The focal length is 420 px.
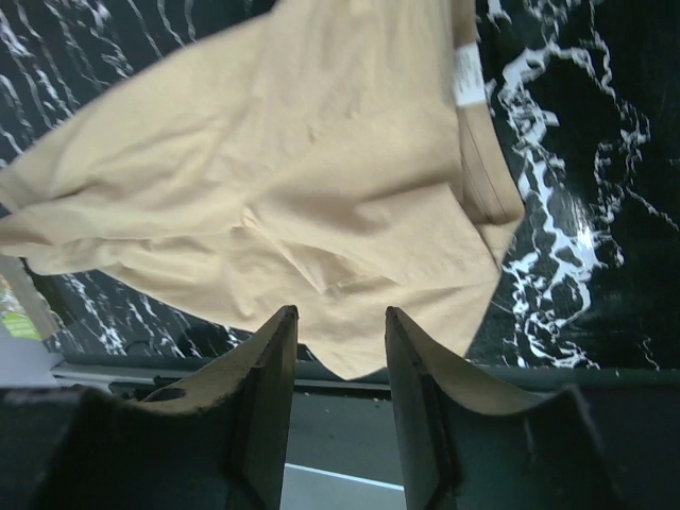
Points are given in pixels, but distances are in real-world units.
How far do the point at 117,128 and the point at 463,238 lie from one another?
326mm

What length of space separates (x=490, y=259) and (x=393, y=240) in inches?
2.56

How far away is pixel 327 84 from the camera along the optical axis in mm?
270

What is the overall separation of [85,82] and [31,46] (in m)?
0.074

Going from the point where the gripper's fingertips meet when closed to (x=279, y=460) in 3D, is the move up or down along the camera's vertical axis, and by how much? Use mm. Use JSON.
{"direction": "down", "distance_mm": 33}

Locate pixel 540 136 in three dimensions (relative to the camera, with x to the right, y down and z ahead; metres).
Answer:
(0.114, -0.072, 0.241)

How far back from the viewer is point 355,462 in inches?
18.37

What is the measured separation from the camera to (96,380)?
705mm

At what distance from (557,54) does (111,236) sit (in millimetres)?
449

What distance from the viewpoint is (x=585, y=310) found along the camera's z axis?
0.902ft

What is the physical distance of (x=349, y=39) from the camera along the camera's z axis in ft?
0.820

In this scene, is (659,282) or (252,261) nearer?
(659,282)

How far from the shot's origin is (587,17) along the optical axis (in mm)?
207

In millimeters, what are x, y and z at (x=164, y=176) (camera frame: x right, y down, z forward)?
(-166, -76, 382)

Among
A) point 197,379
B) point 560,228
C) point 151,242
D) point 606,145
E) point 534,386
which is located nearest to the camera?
point 197,379

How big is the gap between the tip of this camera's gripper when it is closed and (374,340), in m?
0.219

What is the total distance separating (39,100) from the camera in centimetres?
43.6

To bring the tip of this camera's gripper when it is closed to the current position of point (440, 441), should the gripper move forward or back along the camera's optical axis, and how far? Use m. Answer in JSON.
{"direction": "back", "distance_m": 0.085}

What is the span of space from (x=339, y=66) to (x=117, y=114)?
9.03 inches

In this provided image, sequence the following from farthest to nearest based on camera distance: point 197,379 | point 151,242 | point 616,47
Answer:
point 151,242 → point 616,47 → point 197,379

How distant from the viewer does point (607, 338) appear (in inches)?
10.92

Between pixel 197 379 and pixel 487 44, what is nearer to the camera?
pixel 197 379

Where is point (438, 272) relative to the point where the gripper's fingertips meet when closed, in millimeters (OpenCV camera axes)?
(68, -10, 144)

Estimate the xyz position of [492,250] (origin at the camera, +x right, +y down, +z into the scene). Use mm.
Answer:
(97, -6, 273)

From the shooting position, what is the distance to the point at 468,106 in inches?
9.57

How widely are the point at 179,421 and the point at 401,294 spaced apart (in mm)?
298
